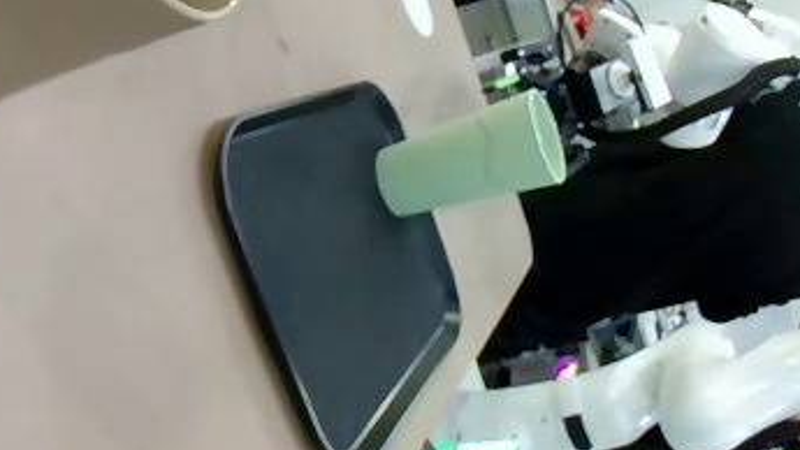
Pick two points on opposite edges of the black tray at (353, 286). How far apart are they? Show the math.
Real span ≈ 26.2 cm
Edges: (288, 105), (398, 417)
Apparent span = √((398 - 288)² + (417 - 105)²) = 331 px
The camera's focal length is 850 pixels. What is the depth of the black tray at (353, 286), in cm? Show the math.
Depth = focal length · real span / apparent span = 850 · 26.2 / 331 = 67.3 cm
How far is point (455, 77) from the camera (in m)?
1.110
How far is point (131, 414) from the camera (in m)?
0.395
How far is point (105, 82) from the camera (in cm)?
44.4
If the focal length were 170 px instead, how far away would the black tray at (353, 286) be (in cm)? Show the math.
Depth = focal length · real span / apparent span = 170 · 26.2 / 331 = 13.5 cm
